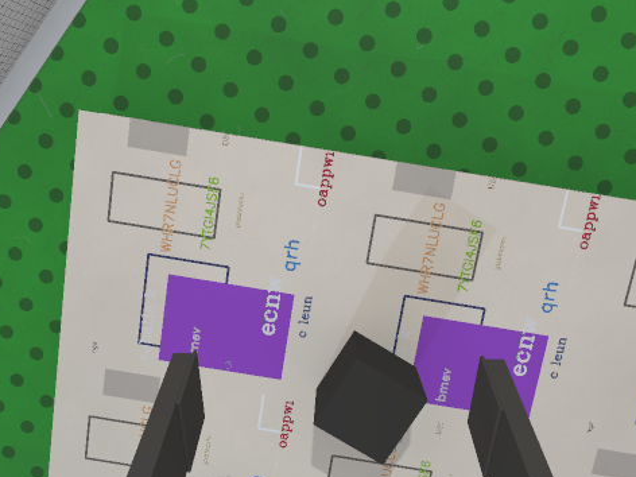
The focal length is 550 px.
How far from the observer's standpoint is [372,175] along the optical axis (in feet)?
0.561

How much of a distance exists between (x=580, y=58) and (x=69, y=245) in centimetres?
17.8

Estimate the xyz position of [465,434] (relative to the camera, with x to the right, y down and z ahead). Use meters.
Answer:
(0.050, 0.066, 0.185)

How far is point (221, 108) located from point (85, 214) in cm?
5.6

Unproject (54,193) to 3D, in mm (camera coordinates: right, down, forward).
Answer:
(-92, -16, 192)

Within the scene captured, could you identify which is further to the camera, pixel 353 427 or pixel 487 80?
pixel 487 80

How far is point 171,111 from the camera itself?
185 mm

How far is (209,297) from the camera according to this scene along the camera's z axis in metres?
0.179

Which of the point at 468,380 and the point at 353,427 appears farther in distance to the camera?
the point at 468,380

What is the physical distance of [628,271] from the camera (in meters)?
0.173

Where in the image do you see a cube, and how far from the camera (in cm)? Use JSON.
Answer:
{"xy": [368, 398], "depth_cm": 15.8}

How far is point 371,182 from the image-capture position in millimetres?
171

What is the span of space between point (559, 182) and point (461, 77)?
4.9 centimetres

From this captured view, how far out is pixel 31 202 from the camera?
0.631 feet

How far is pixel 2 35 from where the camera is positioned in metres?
0.747

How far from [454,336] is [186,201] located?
97 mm

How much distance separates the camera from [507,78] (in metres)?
0.180

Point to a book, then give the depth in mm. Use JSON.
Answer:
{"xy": [330, 270], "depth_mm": 176}
